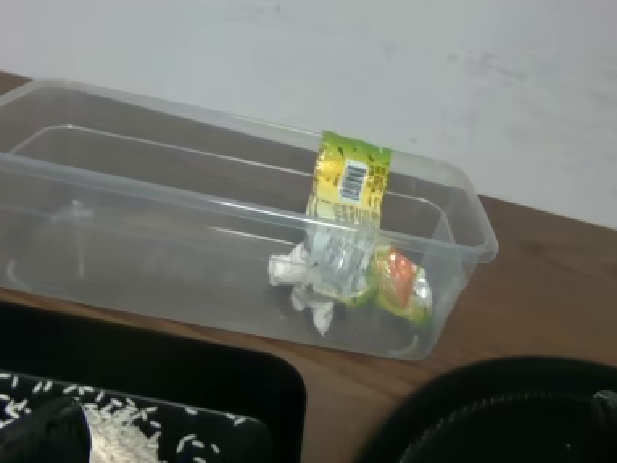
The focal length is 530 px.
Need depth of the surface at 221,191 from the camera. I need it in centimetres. About 41.2 cm from the camera.
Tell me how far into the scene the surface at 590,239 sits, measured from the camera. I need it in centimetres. Looks like 55.8 cm.
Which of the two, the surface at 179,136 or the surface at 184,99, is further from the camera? The surface at 184,99, by depth.
